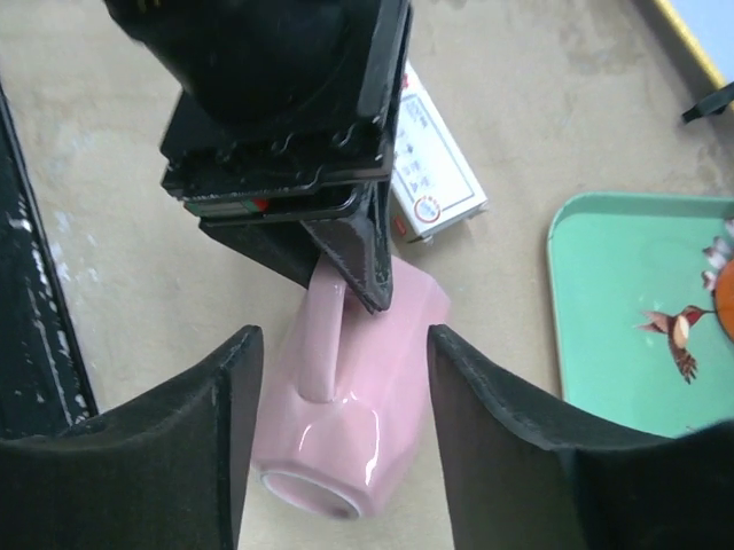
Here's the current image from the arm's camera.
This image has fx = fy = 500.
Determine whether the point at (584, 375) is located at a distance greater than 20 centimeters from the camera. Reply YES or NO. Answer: YES
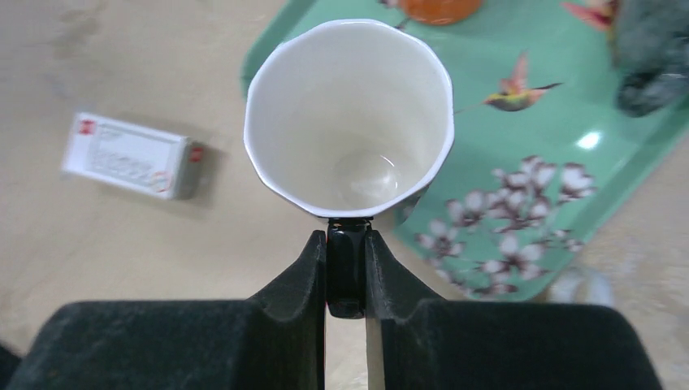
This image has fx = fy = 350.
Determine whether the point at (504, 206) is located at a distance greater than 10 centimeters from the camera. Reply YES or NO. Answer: YES
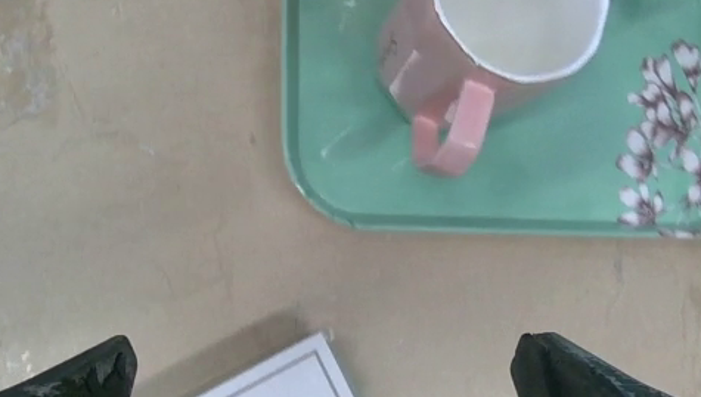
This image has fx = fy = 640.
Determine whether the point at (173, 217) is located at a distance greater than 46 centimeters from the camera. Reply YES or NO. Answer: NO
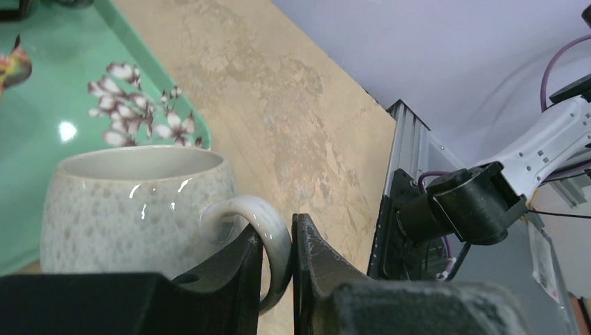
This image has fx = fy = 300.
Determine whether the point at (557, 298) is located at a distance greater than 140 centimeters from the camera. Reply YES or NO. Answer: NO
